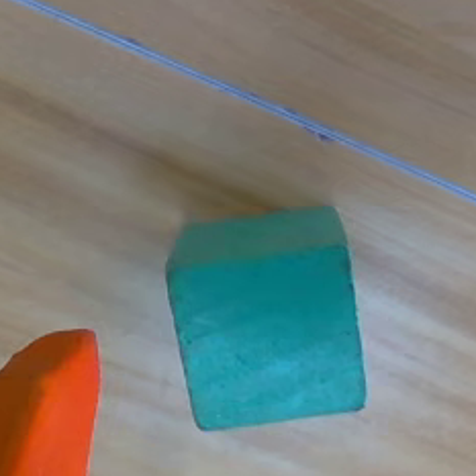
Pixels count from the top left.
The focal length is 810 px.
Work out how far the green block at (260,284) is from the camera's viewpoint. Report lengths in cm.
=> Approximately 17.5 cm.
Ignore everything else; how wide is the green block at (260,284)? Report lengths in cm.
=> Something like 4.0 cm.
